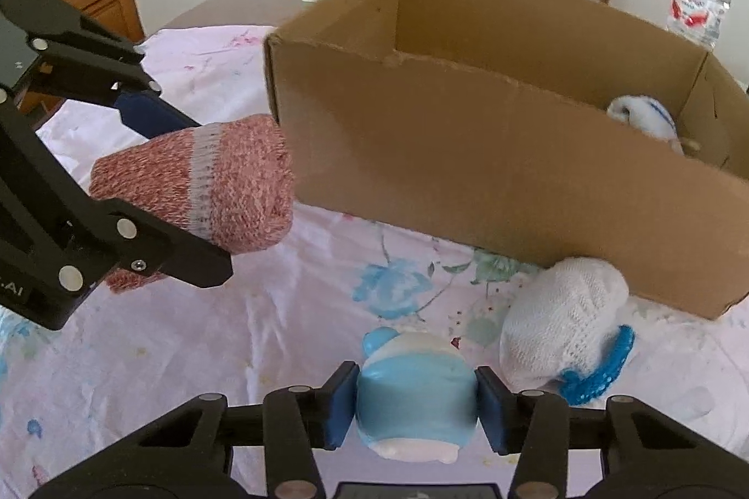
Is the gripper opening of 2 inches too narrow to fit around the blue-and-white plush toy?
No.
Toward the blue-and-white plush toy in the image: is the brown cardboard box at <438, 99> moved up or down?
Down.
